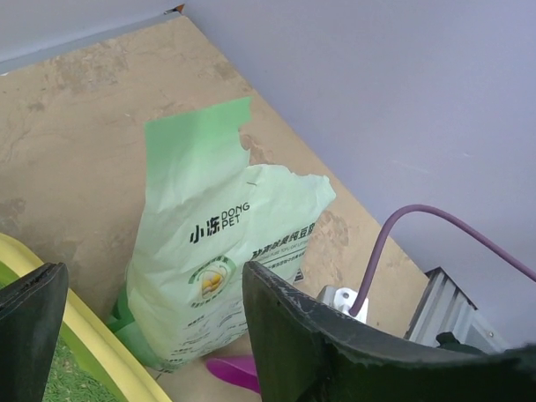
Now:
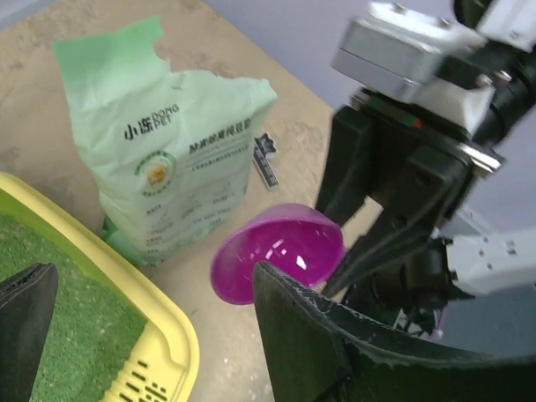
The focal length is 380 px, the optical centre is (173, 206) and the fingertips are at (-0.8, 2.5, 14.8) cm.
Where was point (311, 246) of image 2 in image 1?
out of view
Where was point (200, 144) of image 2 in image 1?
[264, 250]
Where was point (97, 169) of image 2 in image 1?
[150, 276]
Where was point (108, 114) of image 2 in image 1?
[182, 213]
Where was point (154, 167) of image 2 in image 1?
[212, 274]
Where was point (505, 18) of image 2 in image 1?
out of view
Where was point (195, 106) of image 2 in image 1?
[267, 206]
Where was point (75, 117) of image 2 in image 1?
[148, 218]
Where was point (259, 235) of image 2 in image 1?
out of view
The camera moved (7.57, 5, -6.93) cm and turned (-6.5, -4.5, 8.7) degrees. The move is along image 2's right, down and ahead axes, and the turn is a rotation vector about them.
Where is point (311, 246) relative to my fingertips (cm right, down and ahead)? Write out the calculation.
Match in image 1: out of view, so can't triangulate
Depth ≈ 23.5 cm
Right of the camera = (x − centre x) × depth / focal length = (311 − 173) × 23.5 / 380 = 8.5 cm
Down from the camera = (y − centre y) × depth / focal length = (246 − 206) × 23.5 / 380 = 2.5 cm
From the fingertips = (right, down, depth) − fingertips = (8.5, 2.5, 23.5) − (-0.8, 2.5, 14.8) = (9.3, 0.0, 8.7) cm
Between the fingers? no
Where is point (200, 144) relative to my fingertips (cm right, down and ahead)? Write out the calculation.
Match in image 1: (264, 250)
Lens distortion: small
Corrected for the turn = (264, 250) rotated by (6.5, 4.5, -8.7) degrees = (298, 191)
Parallax in x = 298 − 200 = 98 px
Pixels from centre = 298 − 173 = 125 px
Depth = (focal length × move right − pixels from centre × move ahead) / parallax = (380 × 7.57 − 125 × (-6.93)) / 98 = (2876.6 − (-866.25)) / 98 = 3742.85 / 98 = 38.2 cm
Right of the camera = (x − centre x) × depth / focal length = (200 − 173) × 38.2 / 380 = 2.7 cm
Down from the camera = (y − centre y) × depth / focal length = (144 − 206) × 38.2 / 380 = -6.2 cm
From the fingertips = (right, down, depth) − fingertips = (2.7, -6.2, 38.2) − (-0.8, 2.5, 14.8) = (3.5, -8.7, 23.4) cm
Between the fingers? no
